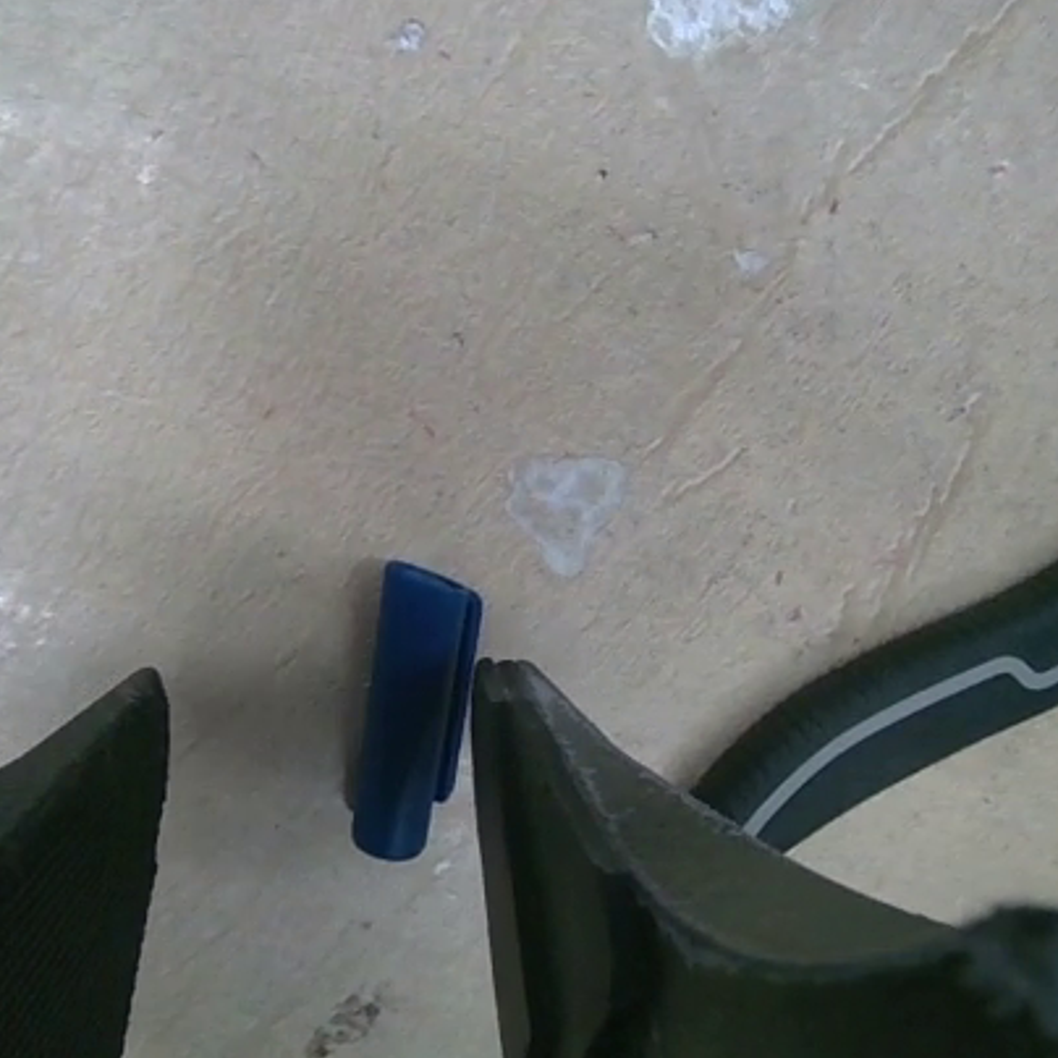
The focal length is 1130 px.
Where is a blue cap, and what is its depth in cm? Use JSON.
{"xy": [430, 606], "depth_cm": 15.1}
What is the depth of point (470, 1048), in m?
0.174
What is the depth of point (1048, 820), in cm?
17.6
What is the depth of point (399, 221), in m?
0.148
